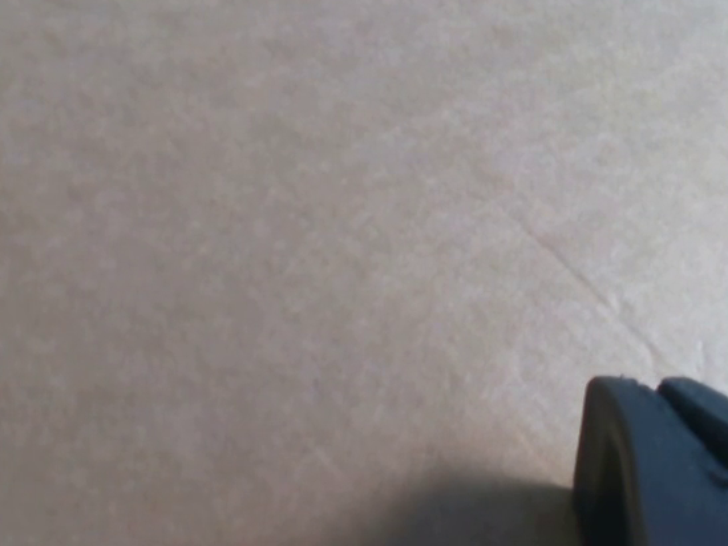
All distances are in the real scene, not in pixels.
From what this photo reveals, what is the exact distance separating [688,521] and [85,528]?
0.071 m

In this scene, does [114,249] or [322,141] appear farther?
[322,141]

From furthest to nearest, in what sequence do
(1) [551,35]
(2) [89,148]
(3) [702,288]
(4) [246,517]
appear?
(1) [551,35] > (3) [702,288] > (2) [89,148] > (4) [246,517]

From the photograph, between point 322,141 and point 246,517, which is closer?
point 246,517

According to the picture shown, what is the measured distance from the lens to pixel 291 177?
144 mm

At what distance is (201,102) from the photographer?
5.81 inches

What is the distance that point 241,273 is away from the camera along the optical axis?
5.09 inches

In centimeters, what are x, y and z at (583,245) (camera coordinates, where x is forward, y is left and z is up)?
(15.5, -4.2, 0.5)

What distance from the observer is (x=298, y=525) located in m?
0.110

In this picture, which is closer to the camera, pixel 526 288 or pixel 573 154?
pixel 526 288

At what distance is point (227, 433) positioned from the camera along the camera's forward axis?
114 millimetres

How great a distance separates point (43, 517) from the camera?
10.1 centimetres

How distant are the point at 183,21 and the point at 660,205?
0.337 feet

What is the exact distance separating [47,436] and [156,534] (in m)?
0.020

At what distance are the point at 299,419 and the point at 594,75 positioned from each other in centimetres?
11.3

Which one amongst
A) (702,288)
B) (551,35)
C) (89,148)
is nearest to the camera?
(89,148)

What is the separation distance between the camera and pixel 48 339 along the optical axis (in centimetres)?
11.4

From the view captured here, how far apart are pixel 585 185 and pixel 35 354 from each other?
10.9 centimetres

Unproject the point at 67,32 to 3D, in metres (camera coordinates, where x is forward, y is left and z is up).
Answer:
(0.148, 0.055, 0.045)

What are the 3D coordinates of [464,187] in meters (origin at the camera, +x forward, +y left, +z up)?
(0.155, -0.019, 0.016)

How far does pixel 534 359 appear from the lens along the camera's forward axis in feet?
0.449

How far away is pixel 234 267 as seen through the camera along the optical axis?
130 mm
